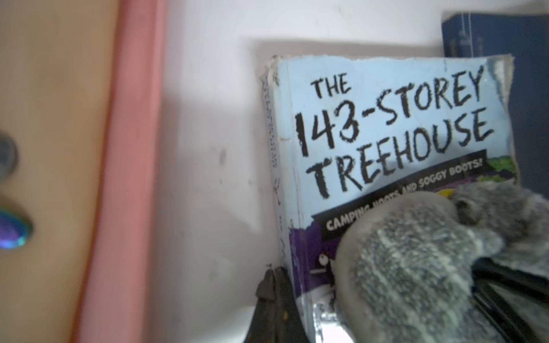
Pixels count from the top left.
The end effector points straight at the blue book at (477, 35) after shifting 14 cm to the right and 10 cm up.
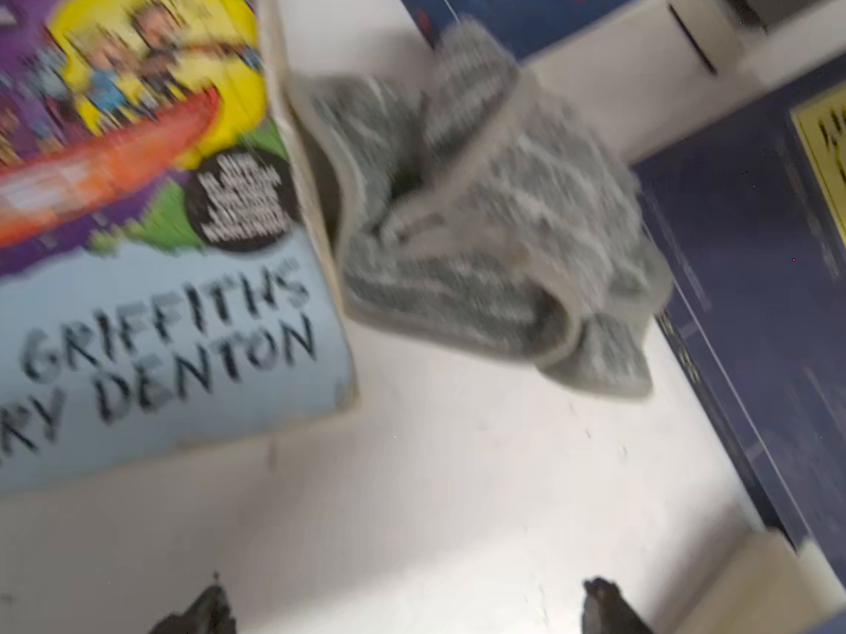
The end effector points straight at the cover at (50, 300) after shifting 9 cm to the left and 4 cm up.
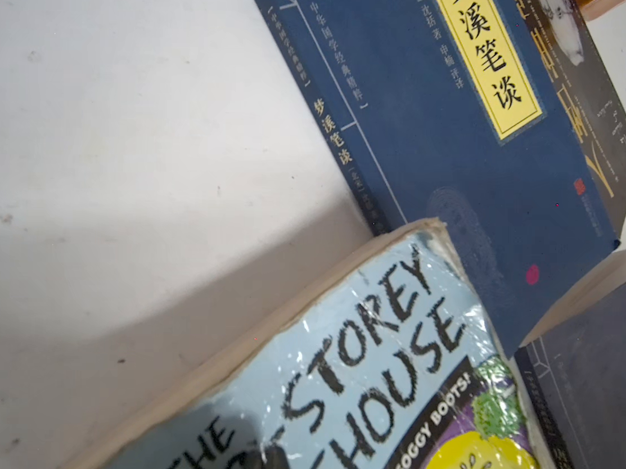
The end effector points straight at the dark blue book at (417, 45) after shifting 7 cm to the right and 9 cm up.
